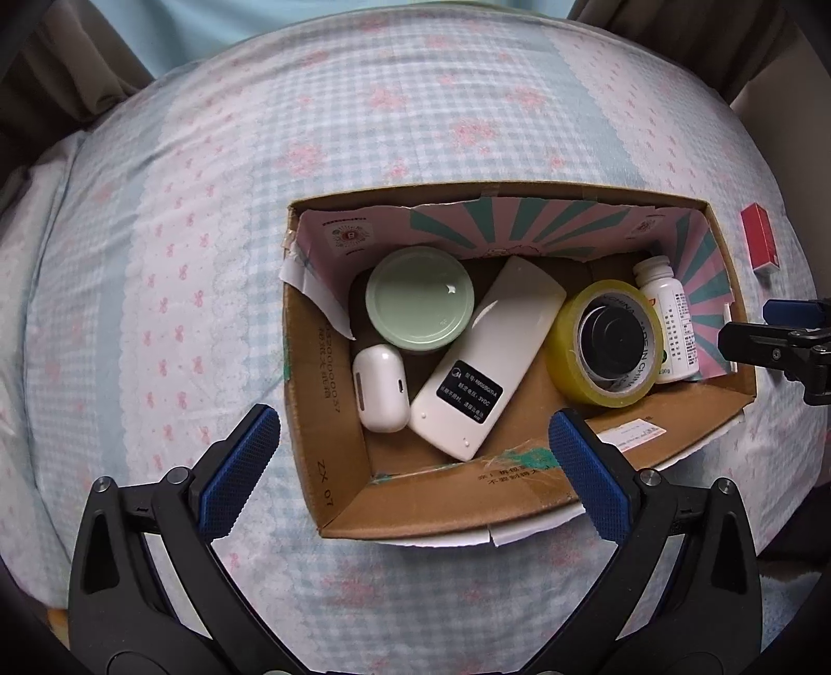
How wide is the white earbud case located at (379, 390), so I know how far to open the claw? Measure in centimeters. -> Somewhere near 3.6 centimeters.
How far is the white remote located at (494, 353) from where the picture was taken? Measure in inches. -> 8.8 inches from the camera.
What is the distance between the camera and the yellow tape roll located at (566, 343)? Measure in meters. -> 0.208 meters.
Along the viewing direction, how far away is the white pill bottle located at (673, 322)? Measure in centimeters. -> I'd say 20.0 centimeters.
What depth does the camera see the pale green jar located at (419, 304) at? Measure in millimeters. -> Around 208 millimeters.
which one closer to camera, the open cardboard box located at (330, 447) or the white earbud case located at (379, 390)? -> I'd say the open cardboard box.
